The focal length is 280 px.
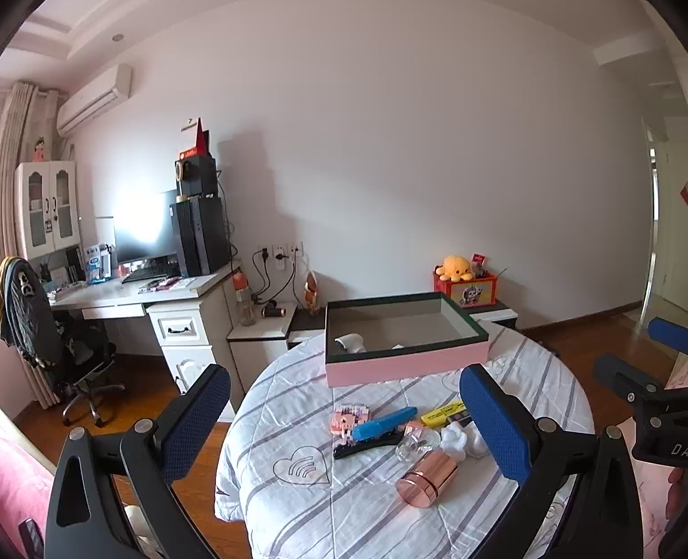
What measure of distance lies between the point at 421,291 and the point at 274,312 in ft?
2.730

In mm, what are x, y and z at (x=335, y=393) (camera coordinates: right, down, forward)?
(-13, 176, 404)

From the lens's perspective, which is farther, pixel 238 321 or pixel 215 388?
pixel 238 321

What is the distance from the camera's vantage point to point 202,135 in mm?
1116

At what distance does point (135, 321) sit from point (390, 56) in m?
2.456

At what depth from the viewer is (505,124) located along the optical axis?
1320 millimetres

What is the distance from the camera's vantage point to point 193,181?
1114 mm

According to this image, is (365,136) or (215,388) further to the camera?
(365,136)

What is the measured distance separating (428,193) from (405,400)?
1.298 m

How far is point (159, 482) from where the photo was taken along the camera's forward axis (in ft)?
0.131

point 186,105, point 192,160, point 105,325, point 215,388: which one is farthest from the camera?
point 105,325

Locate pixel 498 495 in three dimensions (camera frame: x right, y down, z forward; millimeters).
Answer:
(161, 221, 186)

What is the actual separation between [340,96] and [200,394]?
1595 millimetres

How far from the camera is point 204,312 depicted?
1035mm

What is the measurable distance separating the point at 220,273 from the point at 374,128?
1091 millimetres

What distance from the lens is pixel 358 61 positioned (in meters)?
1.227

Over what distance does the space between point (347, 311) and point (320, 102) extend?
4.071 ft

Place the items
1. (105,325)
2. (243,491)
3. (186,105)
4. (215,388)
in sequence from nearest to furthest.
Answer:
1. (215,388)
2. (243,491)
3. (186,105)
4. (105,325)

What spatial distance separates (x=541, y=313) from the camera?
1.637 m

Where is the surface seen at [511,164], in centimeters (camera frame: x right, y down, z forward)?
(103.9, -71.6, 138.4)

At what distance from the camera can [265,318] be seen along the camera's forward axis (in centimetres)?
137.3

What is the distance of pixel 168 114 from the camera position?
4.105 ft
